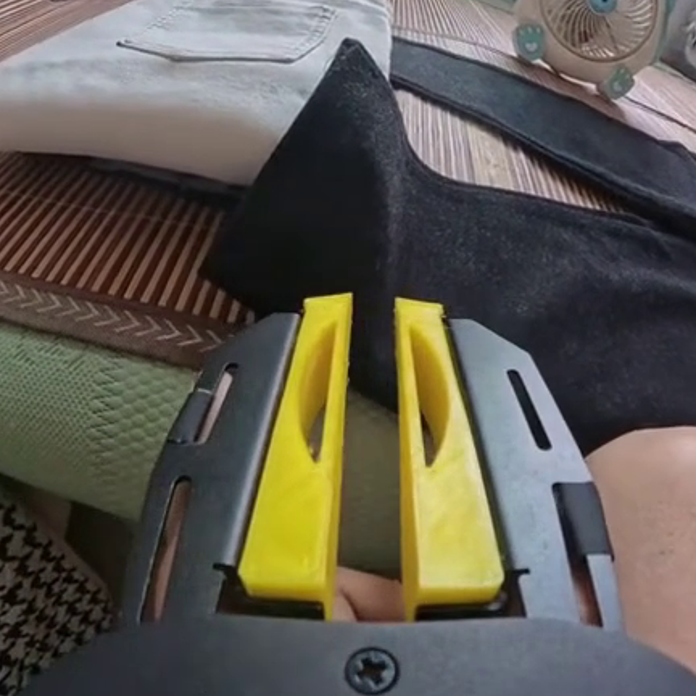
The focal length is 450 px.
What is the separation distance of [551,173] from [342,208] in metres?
0.34

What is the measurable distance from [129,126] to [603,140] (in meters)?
0.63

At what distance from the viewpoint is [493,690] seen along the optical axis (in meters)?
0.04

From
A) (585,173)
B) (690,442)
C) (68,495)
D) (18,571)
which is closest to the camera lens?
(690,442)

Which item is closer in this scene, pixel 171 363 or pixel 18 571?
pixel 171 363

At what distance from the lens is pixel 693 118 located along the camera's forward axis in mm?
883

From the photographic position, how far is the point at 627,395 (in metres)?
0.31

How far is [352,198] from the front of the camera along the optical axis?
26.8 cm

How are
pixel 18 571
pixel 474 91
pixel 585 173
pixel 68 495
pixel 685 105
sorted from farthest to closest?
pixel 685 105
pixel 474 91
pixel 585 173
pixel 18 571
pixel 68 495

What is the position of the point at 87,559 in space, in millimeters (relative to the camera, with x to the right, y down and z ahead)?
(-327, 264, 484)

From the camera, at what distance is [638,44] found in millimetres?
658

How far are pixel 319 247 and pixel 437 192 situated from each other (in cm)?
18.0

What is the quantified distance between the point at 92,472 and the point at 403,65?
617 mm

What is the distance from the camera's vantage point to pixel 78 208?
1.061ft

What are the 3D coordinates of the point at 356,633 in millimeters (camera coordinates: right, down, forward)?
(1, 37, 53)

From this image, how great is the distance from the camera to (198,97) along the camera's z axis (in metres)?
0.26

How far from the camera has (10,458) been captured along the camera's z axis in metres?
0.26

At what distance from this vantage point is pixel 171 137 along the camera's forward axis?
26.6cm

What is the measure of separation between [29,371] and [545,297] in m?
0.38

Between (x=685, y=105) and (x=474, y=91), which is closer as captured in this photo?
(x=474, y=91)

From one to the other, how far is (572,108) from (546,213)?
363 millimetres

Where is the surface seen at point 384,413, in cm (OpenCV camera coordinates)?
(2.2, 4.0, 27.7)

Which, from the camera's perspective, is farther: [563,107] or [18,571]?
[563,107]
